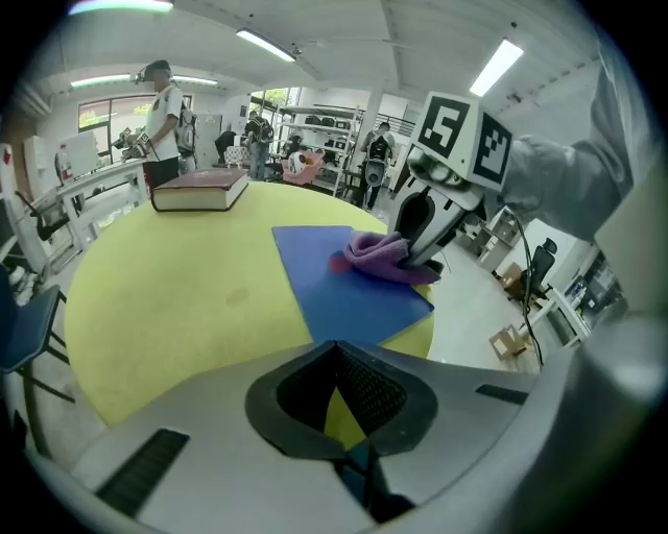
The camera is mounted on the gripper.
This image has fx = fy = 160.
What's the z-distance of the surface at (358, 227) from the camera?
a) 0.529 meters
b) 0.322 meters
b)
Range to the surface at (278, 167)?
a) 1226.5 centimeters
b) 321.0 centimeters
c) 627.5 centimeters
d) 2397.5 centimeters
b)
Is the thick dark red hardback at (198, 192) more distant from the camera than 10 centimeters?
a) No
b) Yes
b)
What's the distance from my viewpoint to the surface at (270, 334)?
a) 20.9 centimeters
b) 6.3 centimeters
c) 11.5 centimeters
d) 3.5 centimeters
c)
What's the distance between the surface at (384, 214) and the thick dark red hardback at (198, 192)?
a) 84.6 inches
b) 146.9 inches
b)
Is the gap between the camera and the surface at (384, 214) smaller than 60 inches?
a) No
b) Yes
a)
